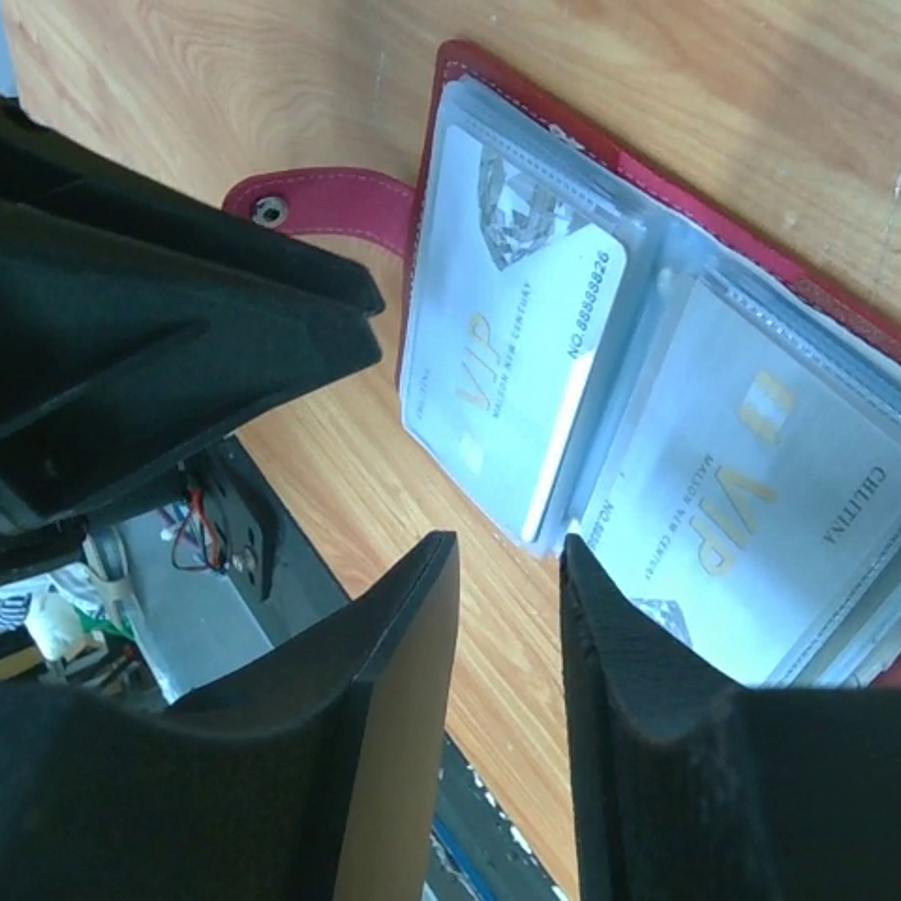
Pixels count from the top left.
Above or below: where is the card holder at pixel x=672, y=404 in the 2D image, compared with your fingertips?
The card holder at pixel x=672, y=404 appears above the fingertips in the 2D image.
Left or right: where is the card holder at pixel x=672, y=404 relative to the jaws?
Right for the card holder at pixel x=672, y=404.
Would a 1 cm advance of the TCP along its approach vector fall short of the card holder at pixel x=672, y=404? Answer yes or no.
Yes.
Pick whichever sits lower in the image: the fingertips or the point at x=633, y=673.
The point at x=633, y=673 is lower in the image.
